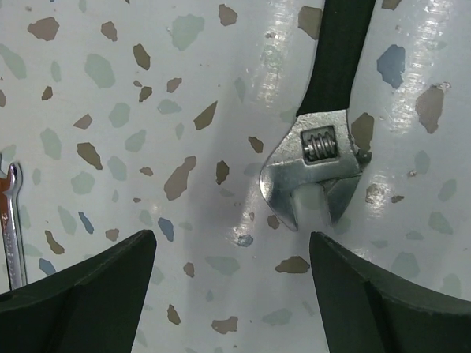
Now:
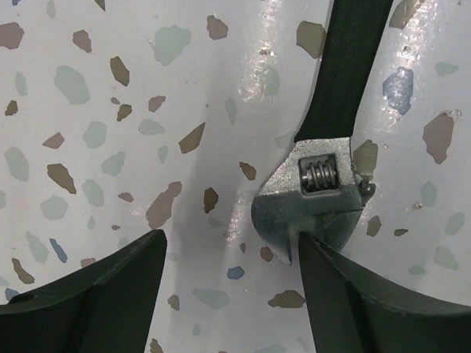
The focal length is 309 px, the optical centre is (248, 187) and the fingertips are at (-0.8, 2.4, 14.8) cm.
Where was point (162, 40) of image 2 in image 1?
[179, 28]
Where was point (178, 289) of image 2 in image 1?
[193, 257]
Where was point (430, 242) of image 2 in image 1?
[425, 208]
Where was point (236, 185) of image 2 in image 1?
[245, 157]
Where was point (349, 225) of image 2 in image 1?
[348, 191]
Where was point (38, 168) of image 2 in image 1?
[69, 147]
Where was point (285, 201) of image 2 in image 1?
[289, 171]
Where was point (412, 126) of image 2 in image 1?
[405, 99]
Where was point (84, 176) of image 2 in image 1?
[110, 153]
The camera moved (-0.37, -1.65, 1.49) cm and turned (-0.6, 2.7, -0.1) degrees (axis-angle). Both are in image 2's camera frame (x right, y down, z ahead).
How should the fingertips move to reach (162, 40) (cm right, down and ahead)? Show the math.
Same point in image 1: (179, 28)
Lens distortion: small
With the camera's turn undone = (179, 28) rotated by (0.6, -2.7, 0.1) degrees = (163, 22)
Shift in y = 22 - 40 = -18 px
Pixels from centre = 22 - 187 = -165 px
Depth = (focal length * move down - pixels from centre * move ahead) / shift = (309 * (-1.65) - (-165) * 1.49) / (-18) = (-509.85 - (-245.85)) / (-18) = -264 / (-18) = 14.7 cm
Right of the camera = (x - centre x) * depth / focal length = (162 - 248) * 14.7 / 309 = -4.1 cm
Down from the camera = (y - centre y) * depth / focal length = (40 - 187) * 14.7 / 309 = -7.0 cm
From the fingertips = (right, down, depth) - fingertips = (-4.1, -7.0, 14.7) - (-0.8, 2.4, 14.8) = (-3.3, -9.4, -0.1) cm
Between the fingers? no
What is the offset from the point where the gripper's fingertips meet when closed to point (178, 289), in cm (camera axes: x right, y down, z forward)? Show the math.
Same point in image 1: (193, 257)
Lens distortion: small
With the camera's turn undone = (193, 257) rotated by (0.6, -2.7, 0.1) degrees = (178, 254)
Shift in y = 254 - 289 = -35 px
Pixels from centre = 254 - 187 = 67 px
Depth = (focal length * move down - pixels from centre * move ahead) / shift = (309 * (-1.65) - 67 * 1.49) / (-35) = (-509.85 - 99.83) / (-35) = -609.68 / (-35) = 17.4 cm
Right of the camera = (x - centre x) * depth / focal length = (178 - 248) * 17.4 / 309 = -3.9 cm
Down from the camera = (y - centre y) * depth / focal length = (289 - 187) * 17.4 / 309 = 5.7 cm
From the fingertips = (right, down, depth) - fingertips = (-3.9, 5.7, 17.4) - (-0.8, 2.4, 14.8) = (-3.1, 3.3, 2.6) cm
Between the fingers? no
